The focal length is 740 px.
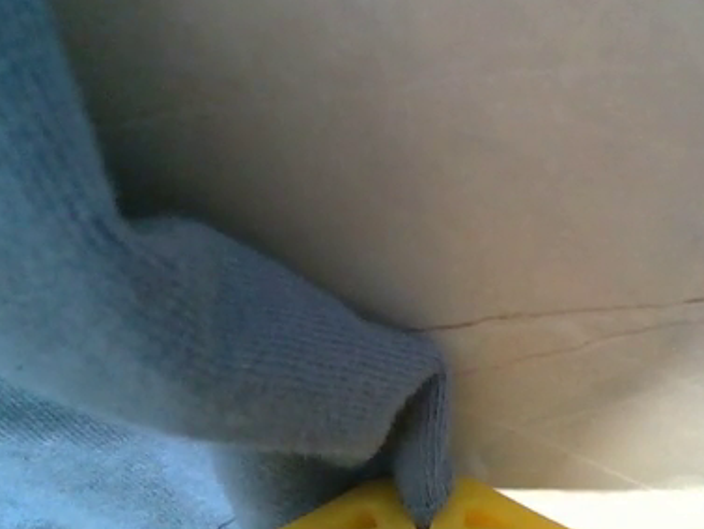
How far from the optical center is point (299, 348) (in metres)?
0.07

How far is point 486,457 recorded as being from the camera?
0.293 ft

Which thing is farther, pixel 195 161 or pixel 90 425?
pixel 90 425

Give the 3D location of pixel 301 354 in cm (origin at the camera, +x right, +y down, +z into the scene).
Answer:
(-0.5, 0.8, 6.8)

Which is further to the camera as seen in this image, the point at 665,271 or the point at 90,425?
the point at 90,425

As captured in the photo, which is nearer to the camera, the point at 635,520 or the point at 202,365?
the point at 202,365

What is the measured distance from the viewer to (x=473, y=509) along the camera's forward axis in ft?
0.27

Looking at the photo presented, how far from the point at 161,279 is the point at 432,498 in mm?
39

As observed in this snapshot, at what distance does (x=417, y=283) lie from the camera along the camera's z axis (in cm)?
6.7

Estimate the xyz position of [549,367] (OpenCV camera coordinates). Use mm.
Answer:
(20, 10, 72)

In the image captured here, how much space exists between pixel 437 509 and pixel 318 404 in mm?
21

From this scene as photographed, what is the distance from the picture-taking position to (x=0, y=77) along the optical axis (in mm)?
53

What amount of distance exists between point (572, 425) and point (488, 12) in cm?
5.0

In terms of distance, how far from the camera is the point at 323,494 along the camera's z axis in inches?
3.44

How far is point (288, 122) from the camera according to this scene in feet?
0.19

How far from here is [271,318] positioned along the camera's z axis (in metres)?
0.07

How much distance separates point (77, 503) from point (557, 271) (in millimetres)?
79

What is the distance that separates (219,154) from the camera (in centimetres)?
6.2

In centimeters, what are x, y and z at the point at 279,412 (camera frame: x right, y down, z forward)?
(-0.7, 1.4, 6.9)

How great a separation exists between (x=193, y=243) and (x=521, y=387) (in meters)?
0.04
